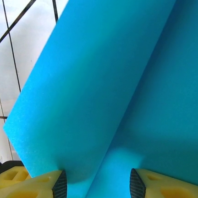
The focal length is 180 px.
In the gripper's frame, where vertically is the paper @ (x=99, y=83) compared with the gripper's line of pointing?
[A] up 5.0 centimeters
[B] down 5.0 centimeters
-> A
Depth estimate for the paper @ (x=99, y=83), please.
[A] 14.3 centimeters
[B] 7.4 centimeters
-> B
